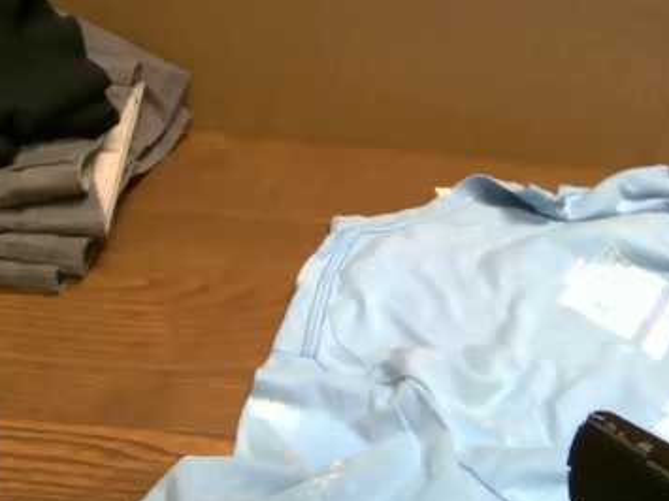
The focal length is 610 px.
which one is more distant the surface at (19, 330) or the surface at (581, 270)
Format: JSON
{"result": "surface at (581, 270)"}
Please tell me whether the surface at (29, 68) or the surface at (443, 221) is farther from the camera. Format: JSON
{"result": "surface at (443, 221)"}
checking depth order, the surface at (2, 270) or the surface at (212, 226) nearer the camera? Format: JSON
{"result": "surface at (2, 270)"}
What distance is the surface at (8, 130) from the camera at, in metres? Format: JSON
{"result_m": 0.382}
